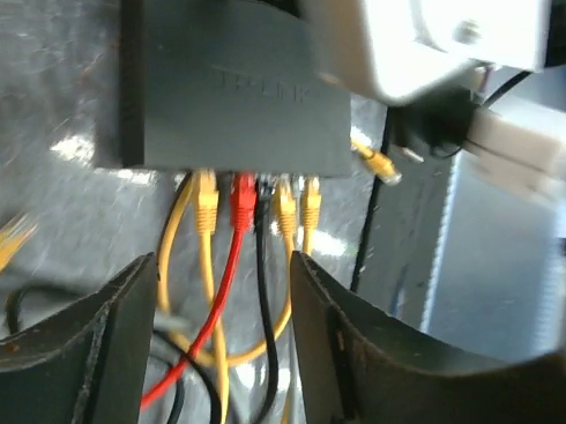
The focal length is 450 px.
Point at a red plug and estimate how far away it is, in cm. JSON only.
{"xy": [245, 193], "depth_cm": 26.6}
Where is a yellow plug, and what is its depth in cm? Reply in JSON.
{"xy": [378, 162], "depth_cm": 37.3}
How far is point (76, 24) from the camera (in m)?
0.22
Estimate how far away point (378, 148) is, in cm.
38.9
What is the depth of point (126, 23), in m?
0.23
